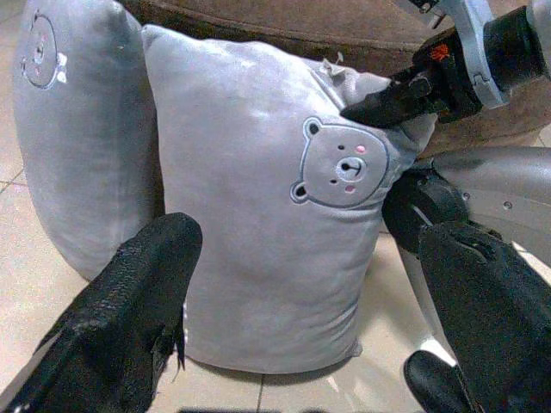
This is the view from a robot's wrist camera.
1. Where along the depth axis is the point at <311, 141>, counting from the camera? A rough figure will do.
30 cm
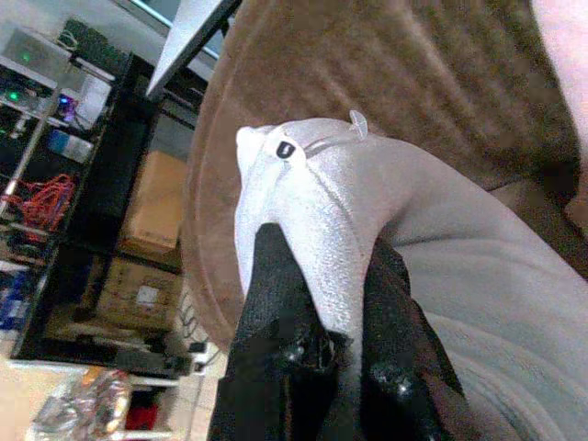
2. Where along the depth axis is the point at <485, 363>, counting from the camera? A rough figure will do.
8 cm
